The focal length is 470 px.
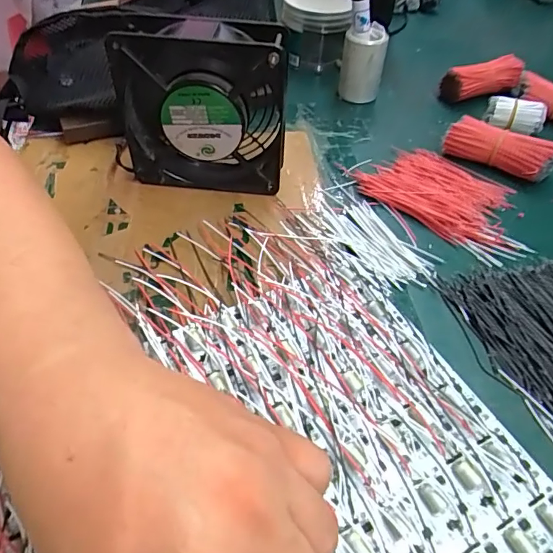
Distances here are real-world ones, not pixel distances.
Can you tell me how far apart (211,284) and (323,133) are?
219 millimetres

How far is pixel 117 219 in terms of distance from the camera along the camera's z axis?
1.190 ft

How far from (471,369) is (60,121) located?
1.291ft

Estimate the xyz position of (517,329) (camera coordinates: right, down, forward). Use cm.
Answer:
(15.4, 3.4, 29.7)

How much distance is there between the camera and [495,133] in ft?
1.32

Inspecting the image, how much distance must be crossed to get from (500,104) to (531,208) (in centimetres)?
11.9

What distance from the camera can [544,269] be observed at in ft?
1.11

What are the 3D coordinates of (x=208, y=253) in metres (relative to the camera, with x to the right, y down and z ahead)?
(-0.049, -0.017, 0.338)

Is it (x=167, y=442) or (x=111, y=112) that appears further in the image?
(x=111, y=112)

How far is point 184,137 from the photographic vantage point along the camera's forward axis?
1.160 ft

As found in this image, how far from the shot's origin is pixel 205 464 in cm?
14.4

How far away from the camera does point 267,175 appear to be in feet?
1.23

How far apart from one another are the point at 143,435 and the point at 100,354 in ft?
0.12

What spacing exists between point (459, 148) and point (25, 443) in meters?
0.40

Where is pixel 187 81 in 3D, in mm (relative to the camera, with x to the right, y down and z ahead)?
(-62, -136, 325)

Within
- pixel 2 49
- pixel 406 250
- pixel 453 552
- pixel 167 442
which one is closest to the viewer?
pixel 167 442

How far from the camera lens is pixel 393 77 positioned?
0.54m

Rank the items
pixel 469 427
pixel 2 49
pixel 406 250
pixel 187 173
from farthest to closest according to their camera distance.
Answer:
pixel 2 49 > pixel 187 173 > pixel 406 250 > pixel 469 427

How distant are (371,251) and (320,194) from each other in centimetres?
7.3

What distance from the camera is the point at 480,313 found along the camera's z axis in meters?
0.31

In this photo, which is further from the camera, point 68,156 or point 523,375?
point 68,156

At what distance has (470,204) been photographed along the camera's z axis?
379 mm
